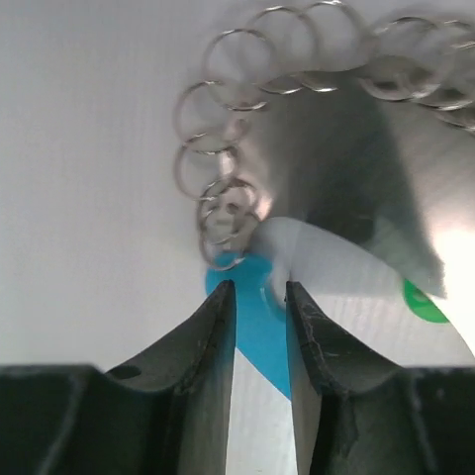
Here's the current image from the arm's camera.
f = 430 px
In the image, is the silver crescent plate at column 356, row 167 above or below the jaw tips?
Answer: above
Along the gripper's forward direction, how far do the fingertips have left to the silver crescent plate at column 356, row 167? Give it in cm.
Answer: 1.4 cm
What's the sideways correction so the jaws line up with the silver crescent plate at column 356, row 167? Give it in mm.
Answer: 29 mm right
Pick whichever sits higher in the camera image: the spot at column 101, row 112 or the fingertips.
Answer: the spot at column 101, row 112
